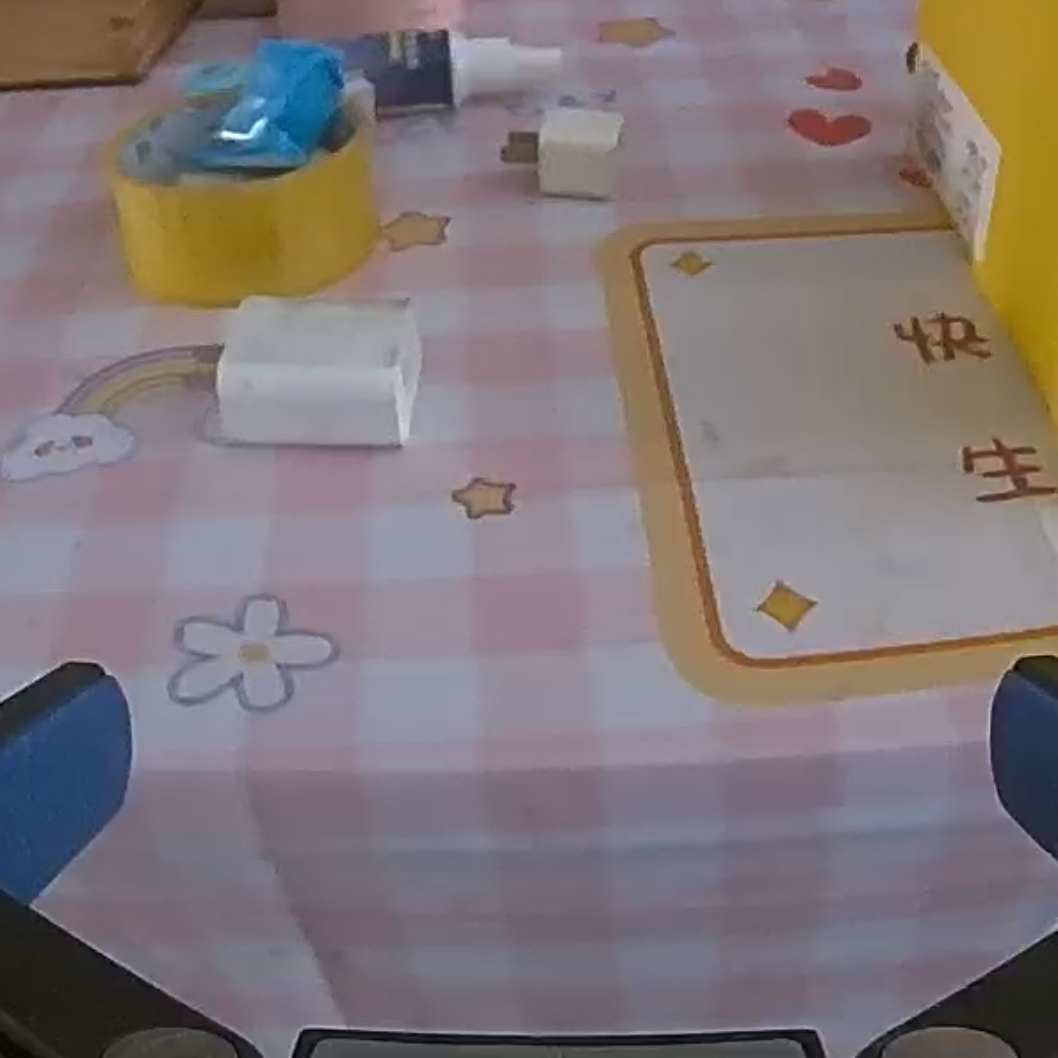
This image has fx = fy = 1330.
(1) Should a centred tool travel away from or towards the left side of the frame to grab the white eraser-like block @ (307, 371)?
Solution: towards
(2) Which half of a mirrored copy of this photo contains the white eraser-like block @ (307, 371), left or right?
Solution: right
